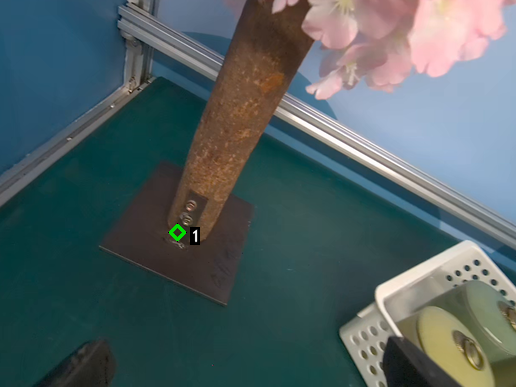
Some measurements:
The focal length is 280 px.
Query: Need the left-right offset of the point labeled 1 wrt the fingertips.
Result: 7.5 centimeters left
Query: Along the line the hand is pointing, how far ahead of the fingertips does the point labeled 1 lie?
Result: 18.3 centimeters
